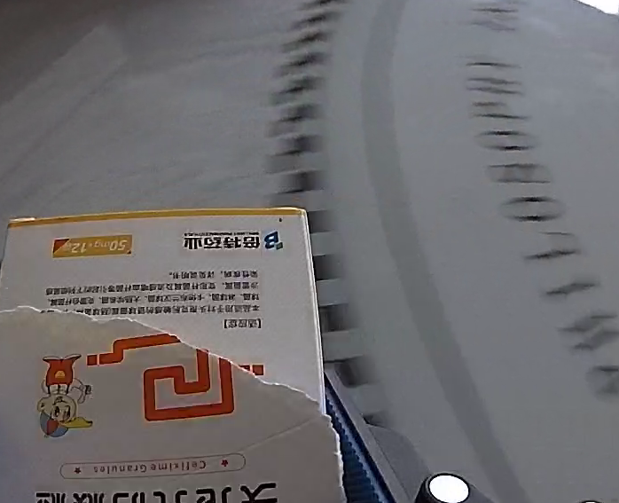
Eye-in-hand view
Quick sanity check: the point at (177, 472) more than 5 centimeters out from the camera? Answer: yes
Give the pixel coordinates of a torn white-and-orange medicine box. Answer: (164, 446)
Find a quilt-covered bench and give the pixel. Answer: This image doesn't seem to have a quilt-covered bench in it.
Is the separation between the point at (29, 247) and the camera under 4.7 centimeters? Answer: no
